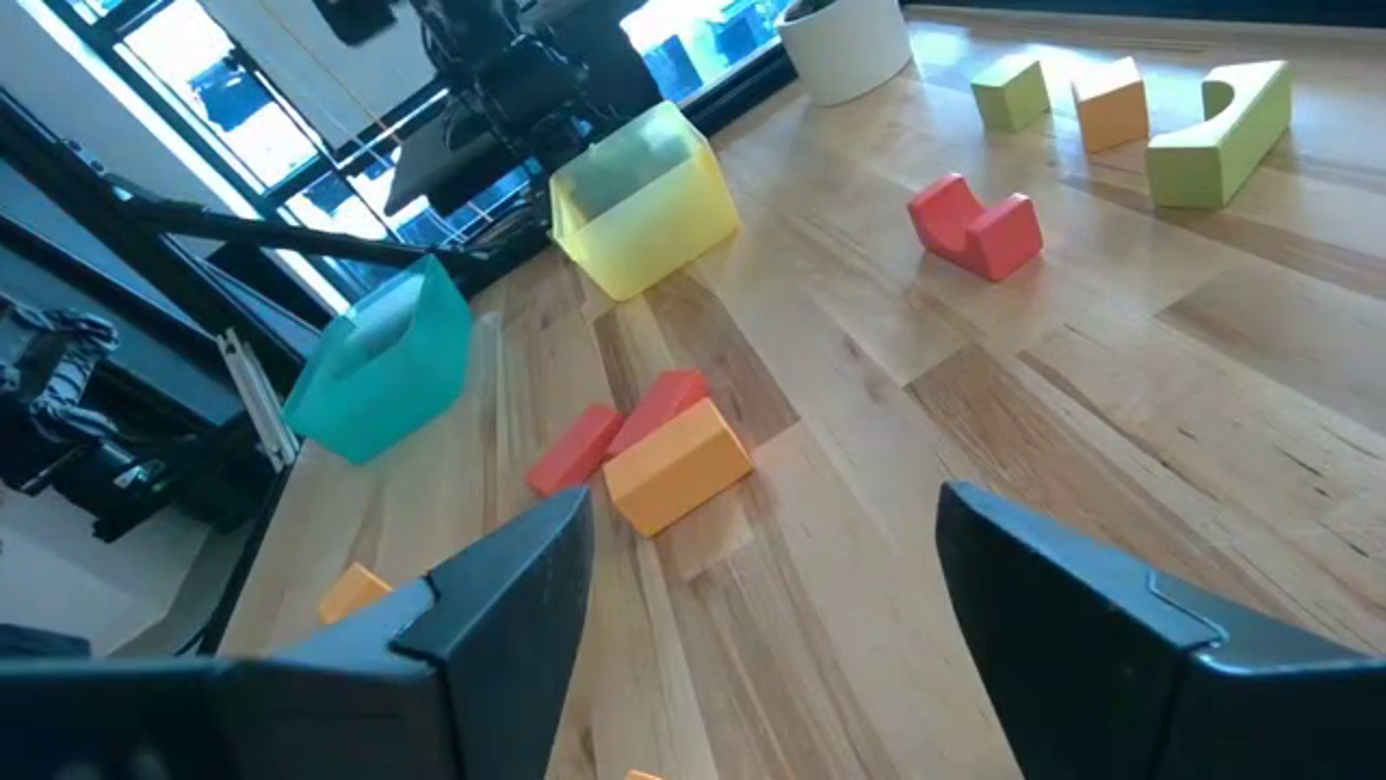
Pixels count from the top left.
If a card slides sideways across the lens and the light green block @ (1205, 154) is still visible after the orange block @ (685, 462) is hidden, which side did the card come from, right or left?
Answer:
Left.
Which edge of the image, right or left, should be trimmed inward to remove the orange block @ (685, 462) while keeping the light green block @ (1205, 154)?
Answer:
Left.
